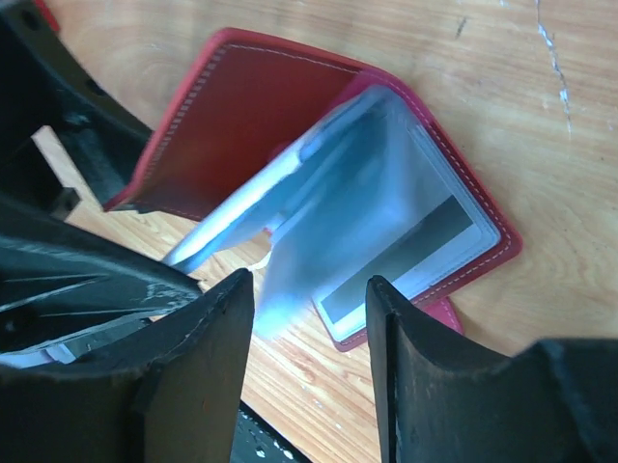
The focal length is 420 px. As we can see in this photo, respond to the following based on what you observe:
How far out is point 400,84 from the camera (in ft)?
0.515

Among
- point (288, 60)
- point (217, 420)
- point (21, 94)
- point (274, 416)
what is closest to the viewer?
point (217, 420)

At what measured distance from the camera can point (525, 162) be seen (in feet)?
0.458

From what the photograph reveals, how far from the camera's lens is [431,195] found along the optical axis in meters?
0.159

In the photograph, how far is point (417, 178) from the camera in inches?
6.30

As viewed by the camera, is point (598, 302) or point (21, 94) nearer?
point (598, 302)

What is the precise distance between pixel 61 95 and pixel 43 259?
0.076 metres

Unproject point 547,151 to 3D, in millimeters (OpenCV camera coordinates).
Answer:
(80, -27, 135)

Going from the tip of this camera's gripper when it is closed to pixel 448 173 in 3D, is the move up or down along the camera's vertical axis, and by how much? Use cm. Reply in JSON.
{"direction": "up", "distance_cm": 3.9}

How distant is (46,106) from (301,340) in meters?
0.165

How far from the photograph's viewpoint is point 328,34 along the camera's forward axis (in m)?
0.176

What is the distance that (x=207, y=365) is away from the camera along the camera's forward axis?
9.4 cm

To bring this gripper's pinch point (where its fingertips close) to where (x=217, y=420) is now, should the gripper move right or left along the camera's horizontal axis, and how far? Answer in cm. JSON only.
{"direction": "left", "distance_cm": 2.2}

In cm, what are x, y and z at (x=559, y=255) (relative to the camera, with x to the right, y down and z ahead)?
(8.7, 0.8, 14.0)

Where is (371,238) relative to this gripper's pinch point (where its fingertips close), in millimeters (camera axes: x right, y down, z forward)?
(26, -14, 25)

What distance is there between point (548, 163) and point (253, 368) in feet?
0.670

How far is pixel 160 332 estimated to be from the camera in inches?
3.57

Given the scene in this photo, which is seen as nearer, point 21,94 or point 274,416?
point 21,94

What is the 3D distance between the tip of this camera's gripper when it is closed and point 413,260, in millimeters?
47

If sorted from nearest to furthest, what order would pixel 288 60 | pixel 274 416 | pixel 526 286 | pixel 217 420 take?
pixel 217 420
pixel 288 60
pixel 526 286
pixel 274 416

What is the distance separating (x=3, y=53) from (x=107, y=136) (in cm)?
4.7

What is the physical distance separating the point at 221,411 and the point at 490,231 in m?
0.109

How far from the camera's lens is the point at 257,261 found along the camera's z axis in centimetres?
23.8

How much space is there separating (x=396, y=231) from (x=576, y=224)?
64mm

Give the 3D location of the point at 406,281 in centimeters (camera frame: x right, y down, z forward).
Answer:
(4.1, 2.1, 17.1)

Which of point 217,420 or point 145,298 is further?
point 145,298

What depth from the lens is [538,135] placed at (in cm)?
13.5
